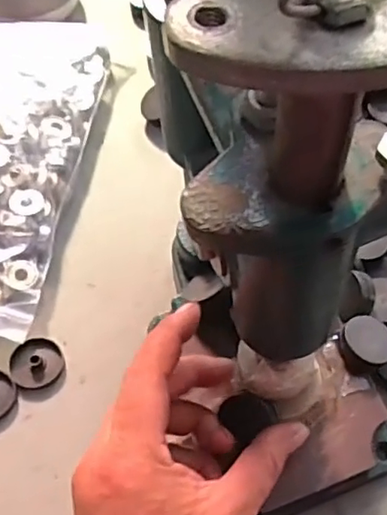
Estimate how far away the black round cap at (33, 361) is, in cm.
38.1
